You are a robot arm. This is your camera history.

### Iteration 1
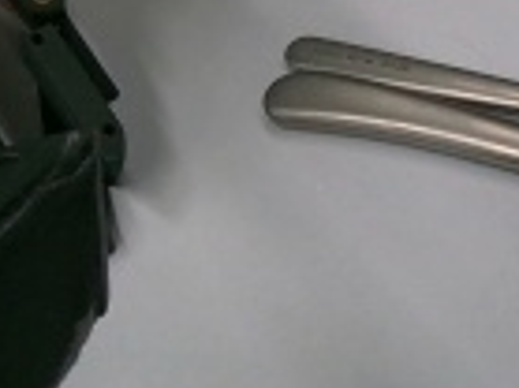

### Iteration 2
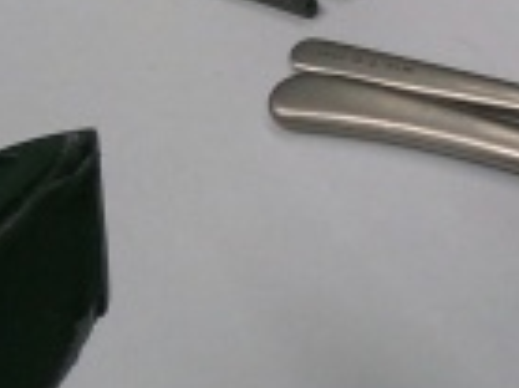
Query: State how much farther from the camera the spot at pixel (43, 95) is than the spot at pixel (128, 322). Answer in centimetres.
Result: 6 cm.
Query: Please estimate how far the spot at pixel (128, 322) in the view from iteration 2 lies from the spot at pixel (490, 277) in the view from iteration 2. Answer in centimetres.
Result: 8 cm.
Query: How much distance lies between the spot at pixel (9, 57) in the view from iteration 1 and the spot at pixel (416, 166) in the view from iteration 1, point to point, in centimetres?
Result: 14 cm.
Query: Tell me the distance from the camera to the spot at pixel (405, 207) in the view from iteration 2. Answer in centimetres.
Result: 19 cm.
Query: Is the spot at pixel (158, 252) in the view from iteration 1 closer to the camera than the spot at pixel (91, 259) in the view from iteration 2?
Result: No.
